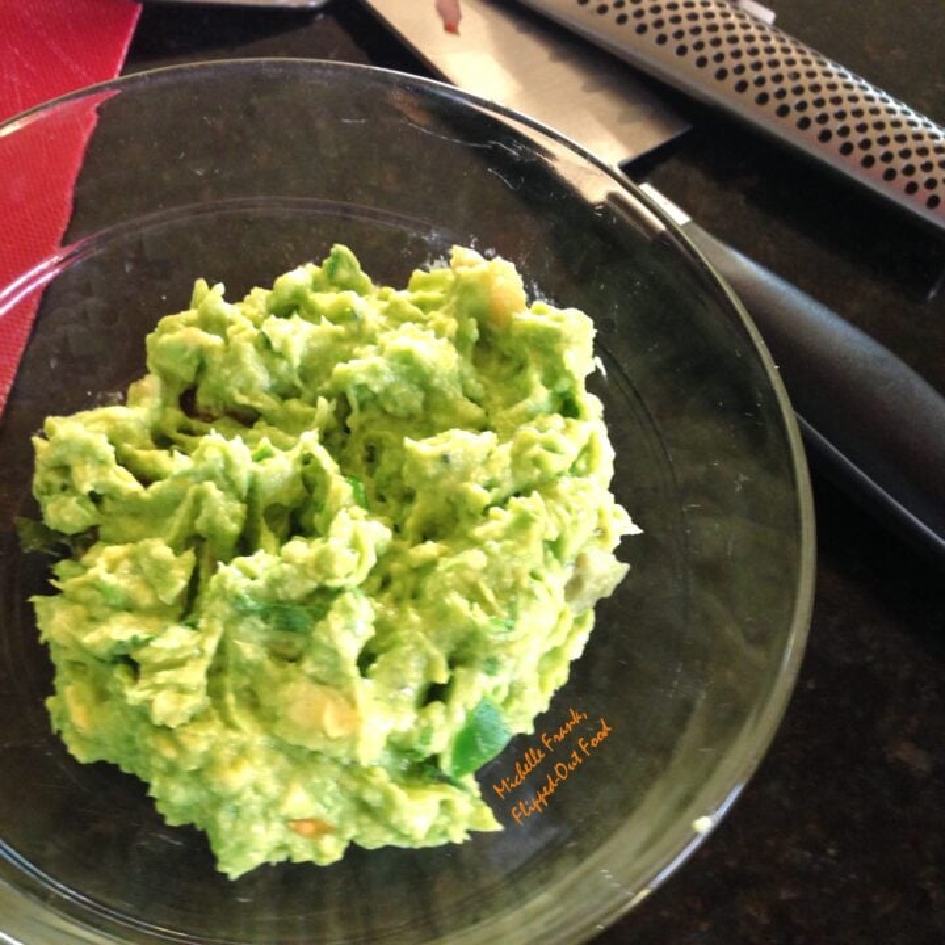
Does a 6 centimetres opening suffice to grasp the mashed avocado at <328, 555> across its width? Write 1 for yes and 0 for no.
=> 0
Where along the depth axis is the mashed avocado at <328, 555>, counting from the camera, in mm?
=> approx. 311 millimetres
